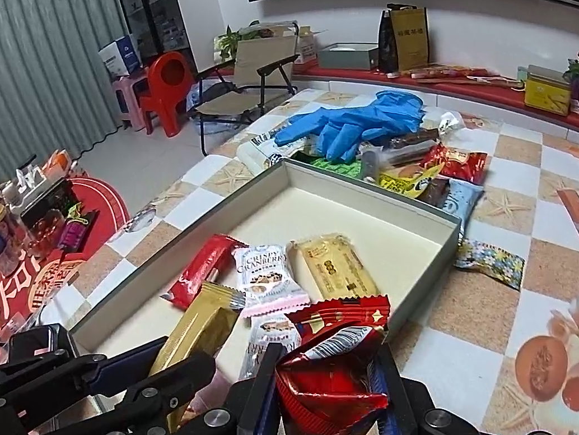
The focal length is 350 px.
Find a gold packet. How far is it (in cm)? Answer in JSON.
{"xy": [339, 271], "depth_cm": 25.9}
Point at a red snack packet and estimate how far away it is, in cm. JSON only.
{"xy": [214, 256], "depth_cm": 28.4}
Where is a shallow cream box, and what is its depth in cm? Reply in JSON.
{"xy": [404, 241], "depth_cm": 29.3}
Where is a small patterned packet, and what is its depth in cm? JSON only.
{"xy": [485, 258], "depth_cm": 25.5}
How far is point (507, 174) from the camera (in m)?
0.345
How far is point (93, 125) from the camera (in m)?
2.215
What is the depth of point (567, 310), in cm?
22.0
